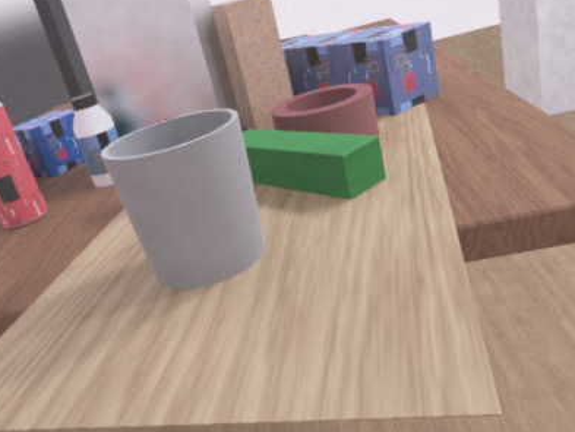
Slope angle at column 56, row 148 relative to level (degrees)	90 deg
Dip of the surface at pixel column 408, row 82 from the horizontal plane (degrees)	90 deg
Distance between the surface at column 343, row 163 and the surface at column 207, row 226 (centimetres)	13.6 centimetres
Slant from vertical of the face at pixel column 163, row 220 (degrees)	4 deg
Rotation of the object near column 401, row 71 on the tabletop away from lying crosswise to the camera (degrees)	52 deg
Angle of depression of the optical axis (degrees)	23 deg
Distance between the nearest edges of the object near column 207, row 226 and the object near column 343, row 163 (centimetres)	4.4 centimetres
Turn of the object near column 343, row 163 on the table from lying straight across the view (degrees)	47 deg
